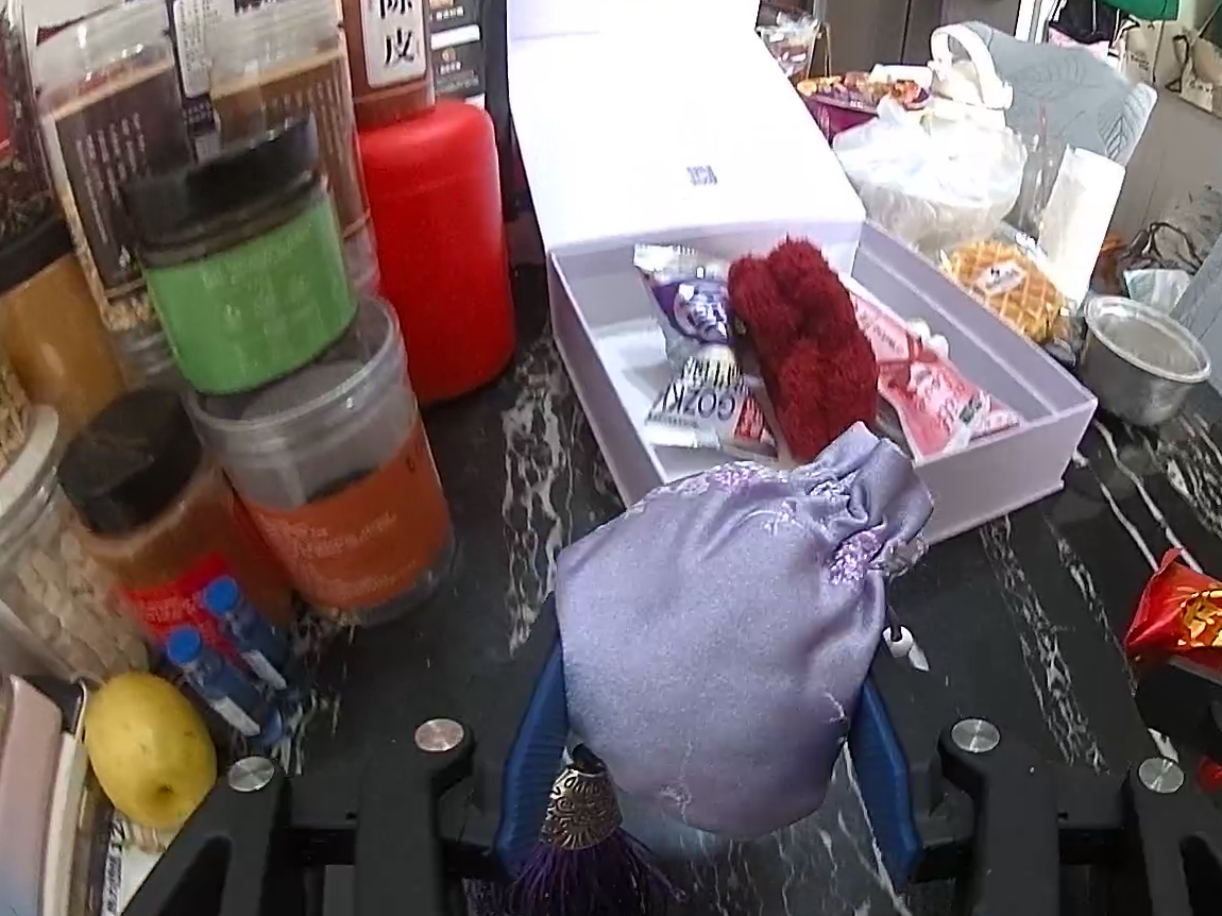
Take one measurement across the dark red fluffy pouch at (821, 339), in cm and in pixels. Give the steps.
Actual size ≈ 5.0 cm
Endpoints: (758, 365), (859, 324)
Size in pixels = √((859 - 758)² + (365 - 324)²) = 109 px
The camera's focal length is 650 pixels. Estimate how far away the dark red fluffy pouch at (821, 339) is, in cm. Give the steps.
Distance from the camera = focal length · actual size / size in pixels = 650 · 5.0 / 109 = 29.8 cm
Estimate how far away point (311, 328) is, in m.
0.18
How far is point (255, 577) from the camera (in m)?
0.20
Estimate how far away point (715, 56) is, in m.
0.46
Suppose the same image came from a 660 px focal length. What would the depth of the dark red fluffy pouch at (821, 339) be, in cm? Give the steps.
Distance from the camera = focal length · actual size / size in pixels = 660 · 5.0 / 109 = 30.3 cm
